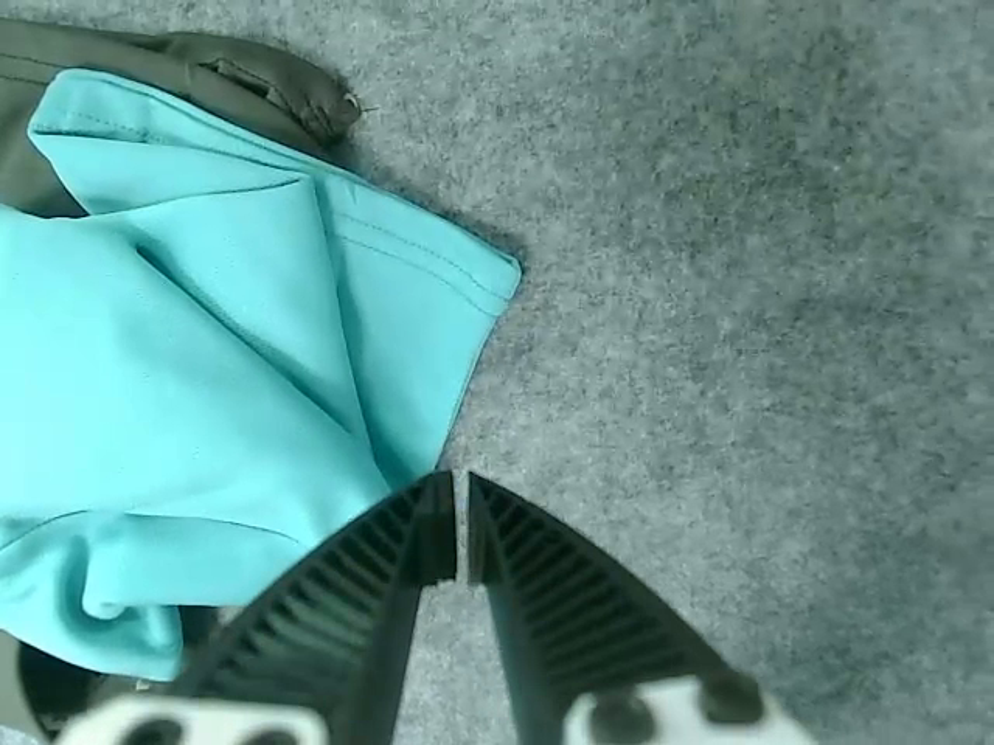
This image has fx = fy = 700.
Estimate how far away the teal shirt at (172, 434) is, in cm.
17.4
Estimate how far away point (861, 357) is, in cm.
18.6
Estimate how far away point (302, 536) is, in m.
0.181
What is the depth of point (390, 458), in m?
0.203
